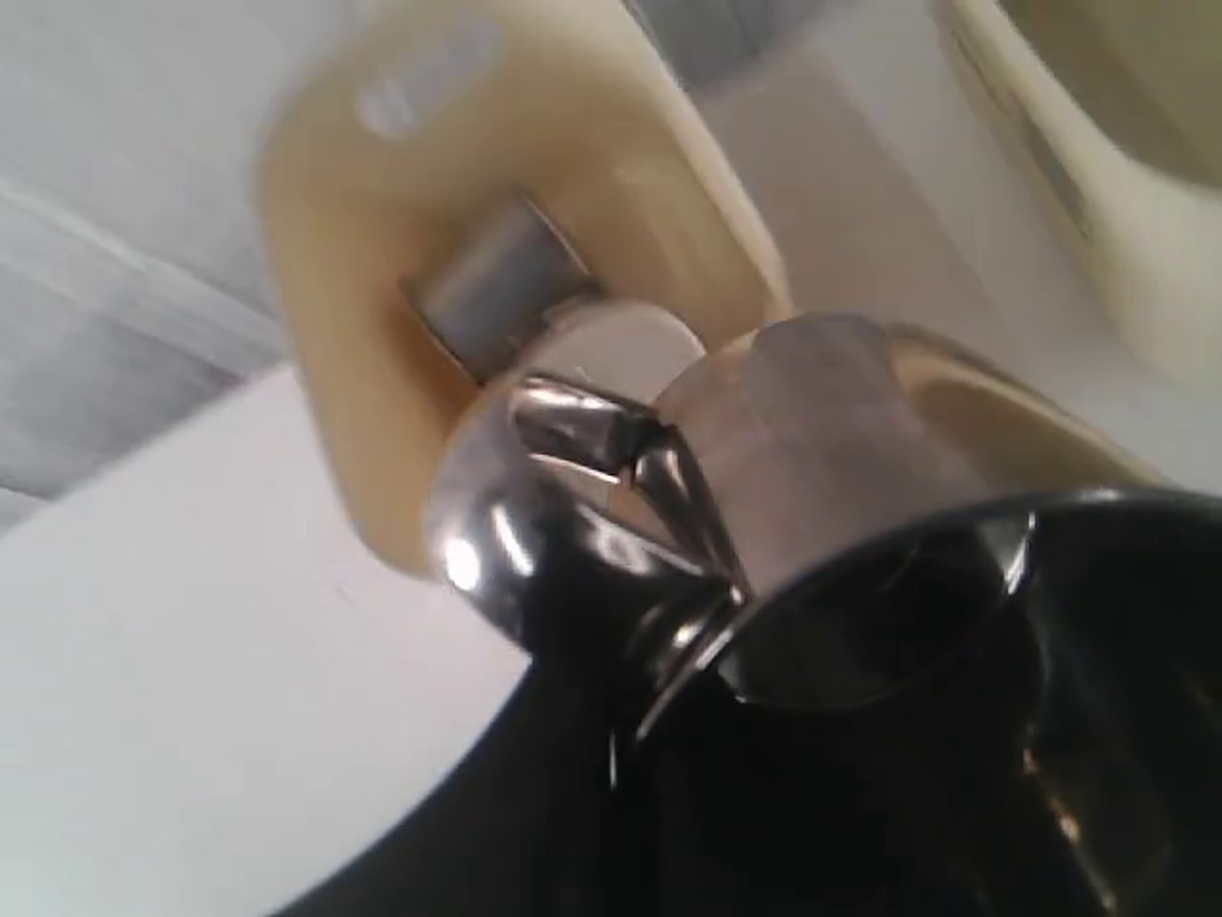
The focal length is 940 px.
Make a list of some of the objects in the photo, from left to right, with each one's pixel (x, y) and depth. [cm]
beige plastic bin: [438, 113]; 46.1 cm
beige plastic bin: [1112, 109]; 41.1 cm

